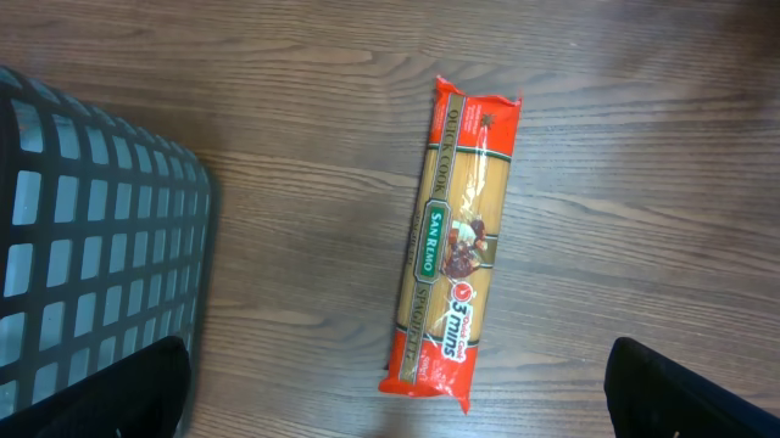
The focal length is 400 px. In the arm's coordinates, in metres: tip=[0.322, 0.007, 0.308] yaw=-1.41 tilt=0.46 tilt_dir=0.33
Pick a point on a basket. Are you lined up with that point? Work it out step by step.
Basket: at (111, 207)
Spot straight below the gripper: (416, 255)
Error right in the image: about -0.193 m
Error up in the image: about 0.040 m
Image right, in the arm's axes = (cos(yaw), sin(yaw)) = (cos(-1.41), sin(-1.41)) = (0.160, -0.987)
Image up, in the arm's axes = (-sin(yaw), cos(yaw)) = (0.987, 0.160)
Move = error right * image right + error up * image up = -0.193 * (0.160, -0.987) + 0.040 * (0.987, 0.160) = (0.009, 0.197) m
New position = tip + move = (0.322, 0.007) + (0.009, 0.197) = (0.331, 0.204) m
Distance to move = sqrt(0.009^2 + 0.197^2) = 0.197 m
Lined up (within 0.02 m)? 0.197 >= 0.02, so no
